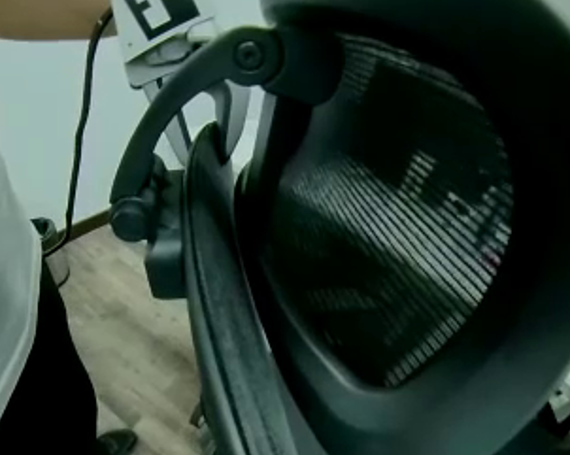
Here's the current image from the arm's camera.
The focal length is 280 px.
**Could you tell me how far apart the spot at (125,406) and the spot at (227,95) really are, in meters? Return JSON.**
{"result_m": 1.216}

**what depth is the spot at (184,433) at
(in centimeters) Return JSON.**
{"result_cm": 89.2}

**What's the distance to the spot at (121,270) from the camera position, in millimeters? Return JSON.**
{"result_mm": 1566}

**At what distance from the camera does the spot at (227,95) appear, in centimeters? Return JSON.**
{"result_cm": 29.8}

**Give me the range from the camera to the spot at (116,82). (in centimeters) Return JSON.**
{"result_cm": 161.5}

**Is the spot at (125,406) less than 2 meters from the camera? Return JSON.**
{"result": true}

